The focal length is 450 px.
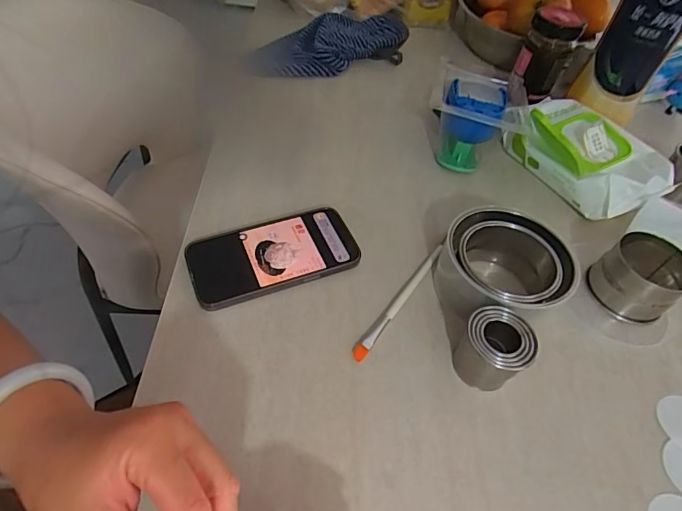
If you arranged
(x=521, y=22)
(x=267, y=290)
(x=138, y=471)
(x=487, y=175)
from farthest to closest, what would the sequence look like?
(x=521, y=22), (x=487, y=175), (x=267, y=290), (x=138, y=471)

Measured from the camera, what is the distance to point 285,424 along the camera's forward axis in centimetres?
34.3

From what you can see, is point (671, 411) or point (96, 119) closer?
point (671, 411)

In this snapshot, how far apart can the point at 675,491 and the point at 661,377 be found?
0.096 m

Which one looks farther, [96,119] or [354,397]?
[96,119]

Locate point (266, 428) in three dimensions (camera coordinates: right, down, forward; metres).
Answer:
(-0.057, 0.132, 0.340)

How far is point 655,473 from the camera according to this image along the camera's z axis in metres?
0.355

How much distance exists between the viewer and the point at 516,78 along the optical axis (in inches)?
24.63

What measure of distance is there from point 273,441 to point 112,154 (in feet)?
2.732

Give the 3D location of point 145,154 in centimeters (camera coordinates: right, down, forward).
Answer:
(-42.9, -22.0, 96.2)

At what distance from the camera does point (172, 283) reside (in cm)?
41.4

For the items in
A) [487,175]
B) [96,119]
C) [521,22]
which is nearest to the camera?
[487,175]

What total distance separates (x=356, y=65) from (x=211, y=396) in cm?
52.2

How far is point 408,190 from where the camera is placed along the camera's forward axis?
0.516 metres

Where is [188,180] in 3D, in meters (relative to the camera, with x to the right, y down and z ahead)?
(-0.351, -0.172, 1.015)

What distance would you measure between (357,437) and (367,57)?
55.2 centimetres

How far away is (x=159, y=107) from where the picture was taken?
0.892 metres

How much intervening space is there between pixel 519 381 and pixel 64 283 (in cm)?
139.5

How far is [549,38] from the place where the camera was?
58.8cm

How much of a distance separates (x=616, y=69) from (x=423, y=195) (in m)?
0.283

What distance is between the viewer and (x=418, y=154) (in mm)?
564

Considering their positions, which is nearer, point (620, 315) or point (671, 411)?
point (671, 411)

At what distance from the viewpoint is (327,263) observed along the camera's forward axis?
16.87 inches
